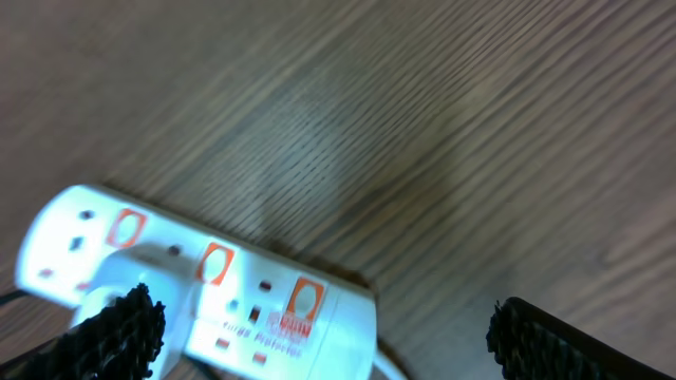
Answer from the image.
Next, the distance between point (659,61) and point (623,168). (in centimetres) 6.6
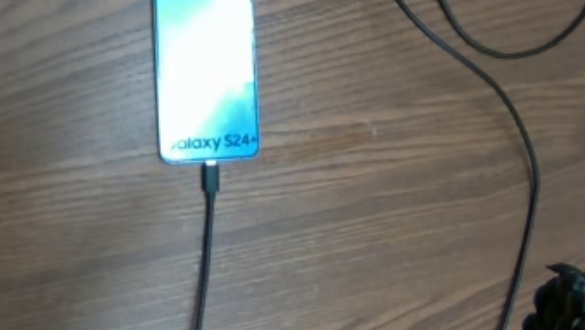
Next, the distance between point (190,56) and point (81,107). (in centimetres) 8.8
